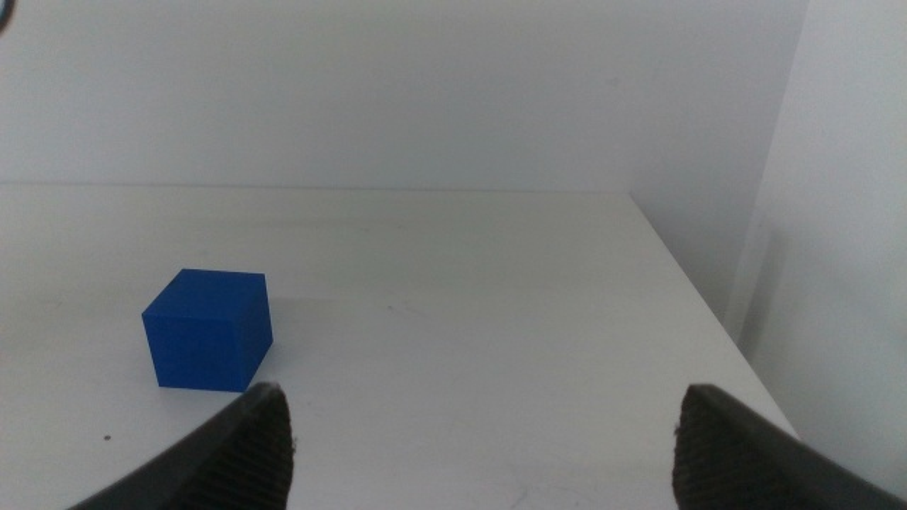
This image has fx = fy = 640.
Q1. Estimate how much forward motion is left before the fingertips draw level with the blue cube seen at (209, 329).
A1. about 21 cm

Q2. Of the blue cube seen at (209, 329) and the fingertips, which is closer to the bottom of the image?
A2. the fingertips

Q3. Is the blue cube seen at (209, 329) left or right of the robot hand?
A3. left

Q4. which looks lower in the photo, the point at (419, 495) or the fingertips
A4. the point at (419, 495)

